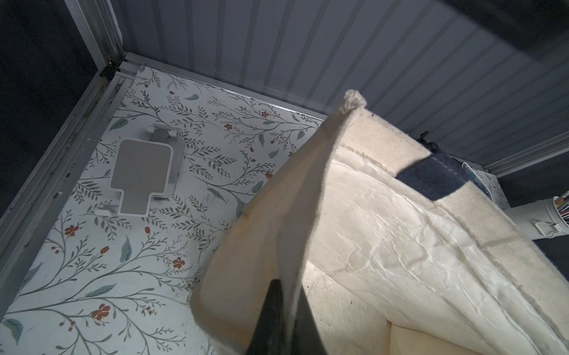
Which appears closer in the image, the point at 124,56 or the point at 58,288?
the point at 58,288

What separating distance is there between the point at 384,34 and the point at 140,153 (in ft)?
1.553

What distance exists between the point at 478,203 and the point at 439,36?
1.406ft

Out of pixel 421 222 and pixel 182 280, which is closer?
pixel 421 222

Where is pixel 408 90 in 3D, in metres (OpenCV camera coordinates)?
(0.315, -0.203, 0.502)

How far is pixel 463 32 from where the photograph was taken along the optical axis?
387mm

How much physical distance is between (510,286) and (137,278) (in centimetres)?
38.8

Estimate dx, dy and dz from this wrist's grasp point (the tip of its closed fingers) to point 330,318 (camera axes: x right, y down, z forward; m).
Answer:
(0.070, 0.150, 0.205)

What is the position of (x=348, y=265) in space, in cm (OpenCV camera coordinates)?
(8.4, 10.9, 25.9)

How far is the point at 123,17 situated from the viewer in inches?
14.43

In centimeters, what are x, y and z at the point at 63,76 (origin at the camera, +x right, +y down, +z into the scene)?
(-37.1, -15.7, 33.4)

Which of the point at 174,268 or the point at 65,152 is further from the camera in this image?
the point at 65,152

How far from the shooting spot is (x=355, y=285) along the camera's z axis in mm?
288

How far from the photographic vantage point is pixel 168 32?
0.389 meters

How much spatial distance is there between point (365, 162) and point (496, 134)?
0.808 meters

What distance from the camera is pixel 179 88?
0.415 m

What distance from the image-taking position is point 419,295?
0.704 ft

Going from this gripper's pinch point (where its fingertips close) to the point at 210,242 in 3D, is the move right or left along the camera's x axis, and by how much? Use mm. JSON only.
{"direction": "left", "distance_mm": 116}

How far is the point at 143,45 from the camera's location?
0.408 m

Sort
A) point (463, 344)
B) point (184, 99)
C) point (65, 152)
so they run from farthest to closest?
point (184, 99)
point (65, 152)
point (463, 344)

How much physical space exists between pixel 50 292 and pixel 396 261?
393mm

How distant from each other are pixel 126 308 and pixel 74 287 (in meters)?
0.064

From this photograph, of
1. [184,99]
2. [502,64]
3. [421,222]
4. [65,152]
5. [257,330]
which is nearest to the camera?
[257,330]

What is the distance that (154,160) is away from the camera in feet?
0.902

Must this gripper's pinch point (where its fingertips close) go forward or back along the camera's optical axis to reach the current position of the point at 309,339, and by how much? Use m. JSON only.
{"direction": "back", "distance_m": 0.033}

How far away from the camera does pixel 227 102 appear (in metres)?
0.442

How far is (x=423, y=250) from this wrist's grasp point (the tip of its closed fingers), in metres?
0.146
